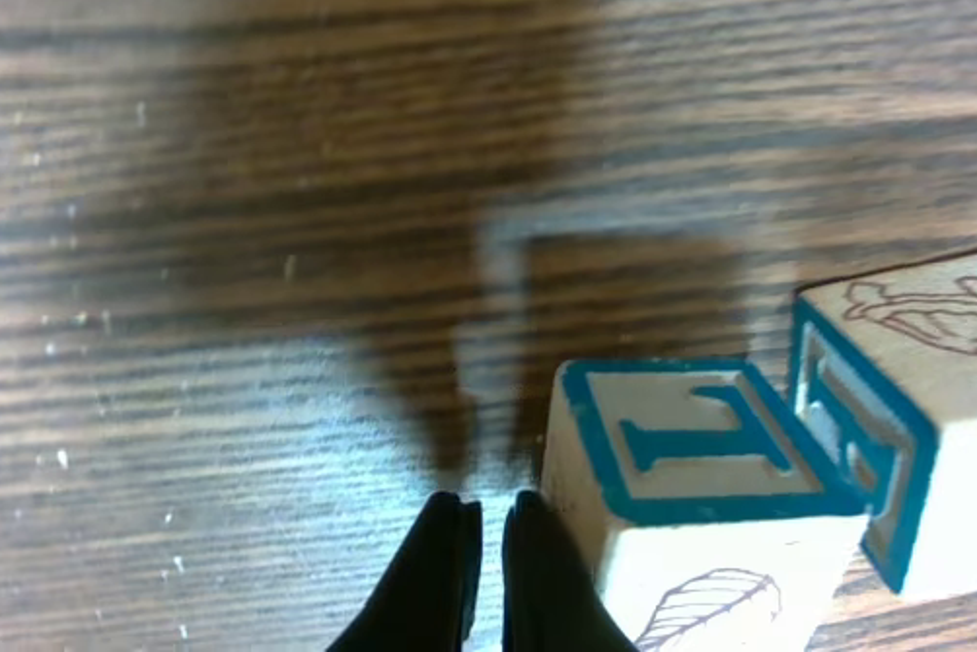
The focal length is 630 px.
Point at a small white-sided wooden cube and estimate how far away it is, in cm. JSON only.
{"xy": [942, 370], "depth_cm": 7.0}
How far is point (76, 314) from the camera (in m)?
0.08
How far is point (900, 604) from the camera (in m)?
0.13
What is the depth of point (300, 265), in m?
0.08
